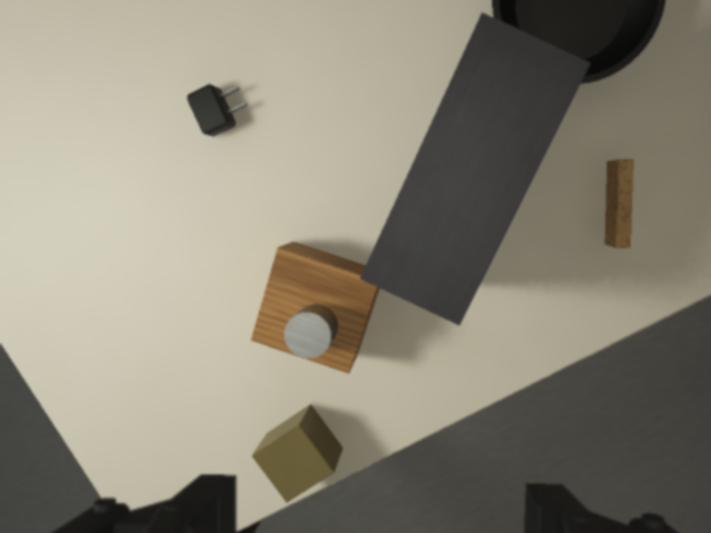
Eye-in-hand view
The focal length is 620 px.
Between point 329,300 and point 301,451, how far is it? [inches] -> 4.6 inches
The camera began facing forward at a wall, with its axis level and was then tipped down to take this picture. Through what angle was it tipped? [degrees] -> 80 degrees
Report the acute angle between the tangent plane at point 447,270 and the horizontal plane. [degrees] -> 0 degrees
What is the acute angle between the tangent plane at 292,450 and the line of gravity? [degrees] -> 90 degrees
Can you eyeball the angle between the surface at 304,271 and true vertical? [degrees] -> 90 degrees
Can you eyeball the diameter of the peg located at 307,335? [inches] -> 1.2 inches
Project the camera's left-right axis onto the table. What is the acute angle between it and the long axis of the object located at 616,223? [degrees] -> 88 degrees
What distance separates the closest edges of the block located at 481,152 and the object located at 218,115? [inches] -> 5.3 inches
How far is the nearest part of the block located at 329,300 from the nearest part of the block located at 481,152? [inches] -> 0.5 inches
